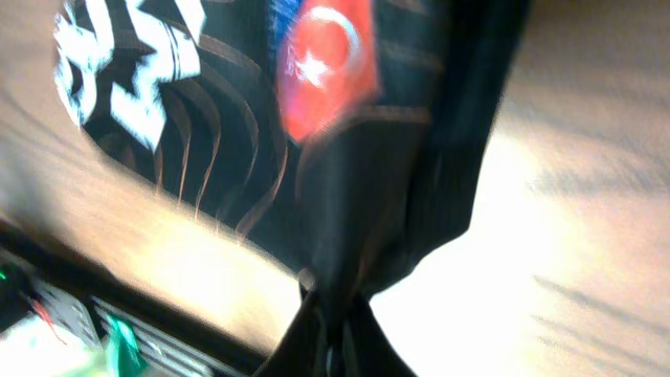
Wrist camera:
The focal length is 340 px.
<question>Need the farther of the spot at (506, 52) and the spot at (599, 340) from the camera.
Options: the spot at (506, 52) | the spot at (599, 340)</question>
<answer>the spot at (599, 340)</answer>
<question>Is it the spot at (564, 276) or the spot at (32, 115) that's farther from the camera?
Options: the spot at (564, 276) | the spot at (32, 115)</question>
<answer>the spot at (32, 115)</answer>
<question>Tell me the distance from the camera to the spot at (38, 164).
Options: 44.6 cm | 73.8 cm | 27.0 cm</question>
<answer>27.0 cm</answer>
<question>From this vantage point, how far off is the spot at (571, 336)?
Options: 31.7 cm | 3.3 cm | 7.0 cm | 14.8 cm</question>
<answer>14.8 cm</answer>
